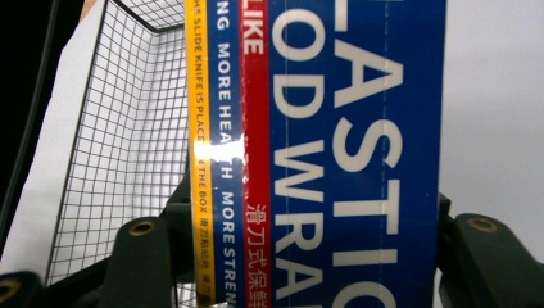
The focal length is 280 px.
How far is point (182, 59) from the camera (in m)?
0.343
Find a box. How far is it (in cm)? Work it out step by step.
Position in the image: (316, 72)
Edges: (191, 153), (439, 153)
Apparent span = 439 - 191 = 248 px
Physical span ≈ 5.9 cm
Distance = focal length × physical span / apparent span = 280 × 5.9 / 248 = 6.7 cm
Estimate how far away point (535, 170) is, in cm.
19.8
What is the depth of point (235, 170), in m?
0.066
